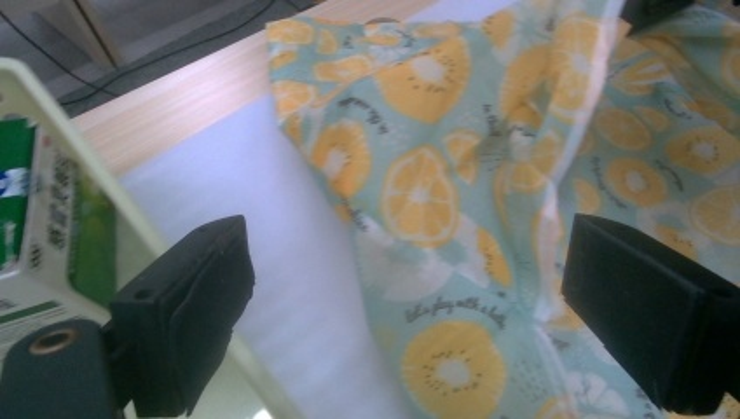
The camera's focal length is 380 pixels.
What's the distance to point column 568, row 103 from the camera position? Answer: approximately 17 centimetres
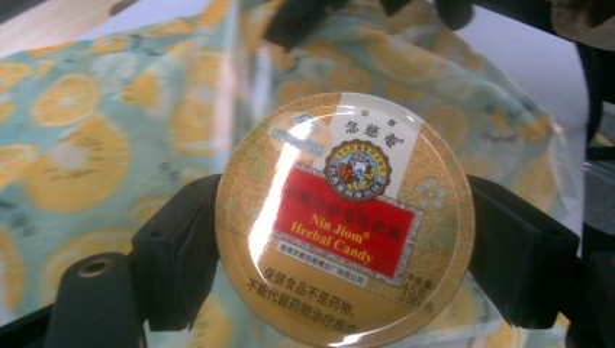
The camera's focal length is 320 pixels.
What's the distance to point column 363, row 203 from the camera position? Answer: approximately 7 centimetres
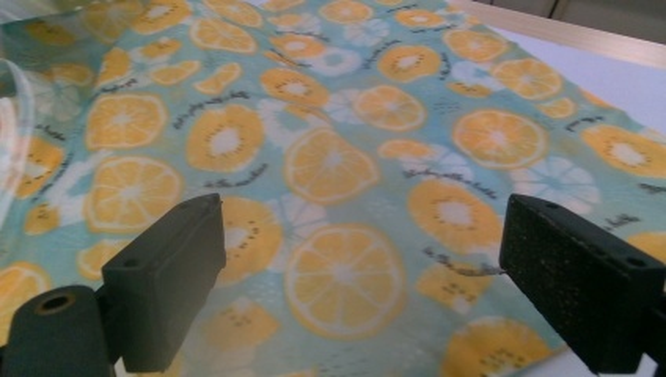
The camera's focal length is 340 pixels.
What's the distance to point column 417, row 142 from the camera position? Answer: approximately 20 centimetres
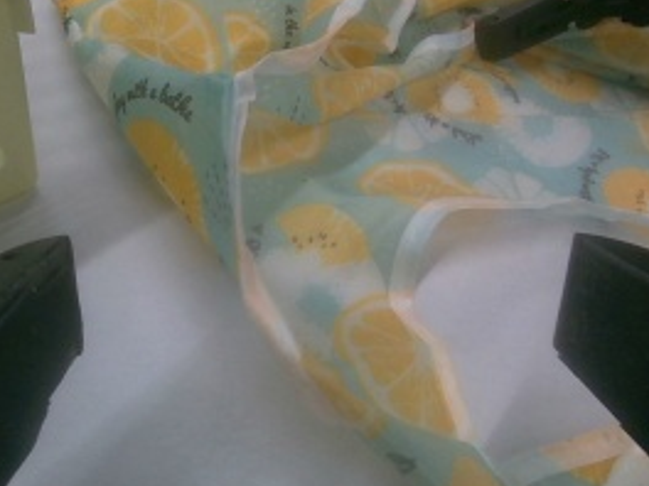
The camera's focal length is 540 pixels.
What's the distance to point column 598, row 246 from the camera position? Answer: approximately 9 centimetres
